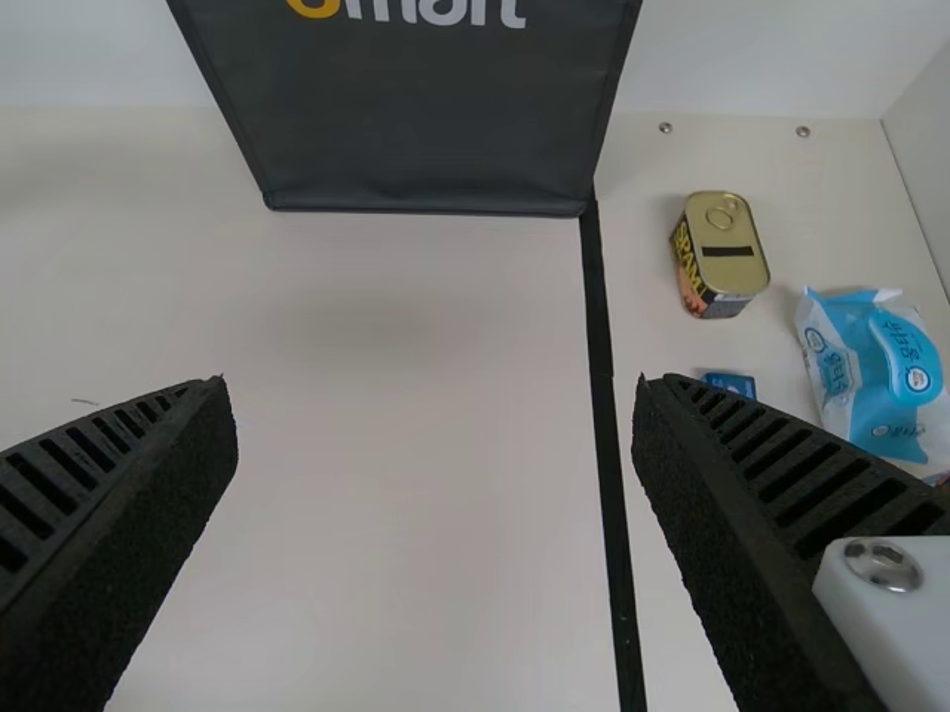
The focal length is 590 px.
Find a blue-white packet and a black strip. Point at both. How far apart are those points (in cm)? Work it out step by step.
Blue-white packet: at (872, 359), depth ≈ 42.1 cm
Black strip: at (628, 659), depth ≈ 38.6 cm
Offset across the image ≈ 27.4 cm
Depth offset = 42.1 − 38.6 = 3.5 cm
Distance = √(offset across the image² + depth offset²) = √(27.4² + 3.5²) = 27.6 cm
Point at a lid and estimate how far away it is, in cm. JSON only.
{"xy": [728, 245], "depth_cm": 47.5}
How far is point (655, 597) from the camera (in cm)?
40.3
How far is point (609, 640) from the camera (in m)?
0.391
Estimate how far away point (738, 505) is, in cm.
7.7
